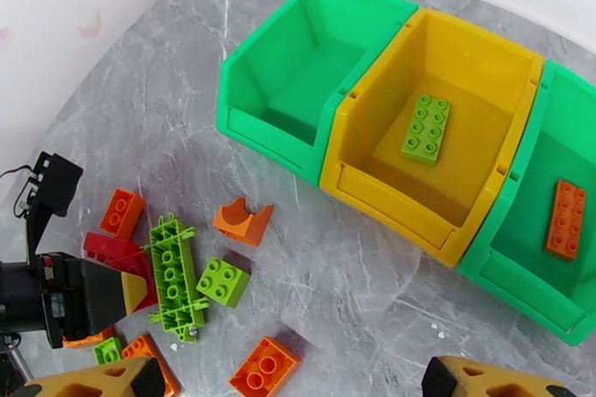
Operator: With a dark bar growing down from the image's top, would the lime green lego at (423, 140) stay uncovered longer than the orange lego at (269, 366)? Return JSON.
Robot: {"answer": "no"}
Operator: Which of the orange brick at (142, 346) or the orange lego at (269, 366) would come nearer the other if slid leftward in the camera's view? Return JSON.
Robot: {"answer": "the orange lego"}
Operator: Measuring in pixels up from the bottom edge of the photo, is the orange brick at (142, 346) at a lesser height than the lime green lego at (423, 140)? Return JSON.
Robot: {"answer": "yes"}
